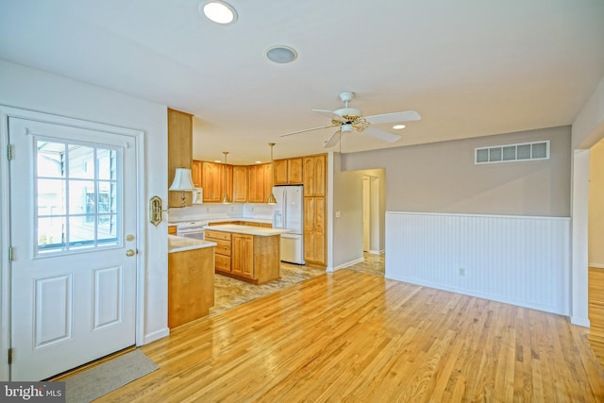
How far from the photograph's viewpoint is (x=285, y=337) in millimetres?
2889

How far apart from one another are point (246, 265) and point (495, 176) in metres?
4.29

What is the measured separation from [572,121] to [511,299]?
252 centimetres

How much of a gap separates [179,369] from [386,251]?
3955 mm

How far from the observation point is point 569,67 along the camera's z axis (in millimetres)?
2008

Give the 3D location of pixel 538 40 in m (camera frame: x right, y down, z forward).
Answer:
(1.47, -1.01, 1.67)

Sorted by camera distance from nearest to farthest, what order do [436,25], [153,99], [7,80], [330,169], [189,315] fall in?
[436,25]
[7,80]
[153,99]
[189,315]
[330,169]

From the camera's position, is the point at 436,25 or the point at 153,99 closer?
the point at 436,25

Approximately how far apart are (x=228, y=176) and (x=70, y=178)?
5263 mm

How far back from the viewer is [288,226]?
618cm

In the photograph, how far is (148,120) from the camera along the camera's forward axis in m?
2.76

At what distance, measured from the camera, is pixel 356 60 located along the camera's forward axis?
6.30ft

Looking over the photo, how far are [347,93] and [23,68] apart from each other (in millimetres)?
2568

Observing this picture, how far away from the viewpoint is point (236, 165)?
25.2 ft

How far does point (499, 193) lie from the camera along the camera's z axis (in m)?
4.05

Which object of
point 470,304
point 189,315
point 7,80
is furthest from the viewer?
point 470,304

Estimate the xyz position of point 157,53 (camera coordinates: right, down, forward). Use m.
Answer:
(-0.99, -1.01, 1.83)

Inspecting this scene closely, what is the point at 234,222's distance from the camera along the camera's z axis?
756cm

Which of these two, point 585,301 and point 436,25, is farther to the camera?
point 585,301

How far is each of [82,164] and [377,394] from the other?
3116mm

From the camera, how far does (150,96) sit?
2619 mm

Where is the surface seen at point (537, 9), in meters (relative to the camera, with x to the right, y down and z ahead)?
(1.24, -1.01, 1.42)

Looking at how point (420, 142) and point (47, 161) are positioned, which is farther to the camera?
point (420, 142)
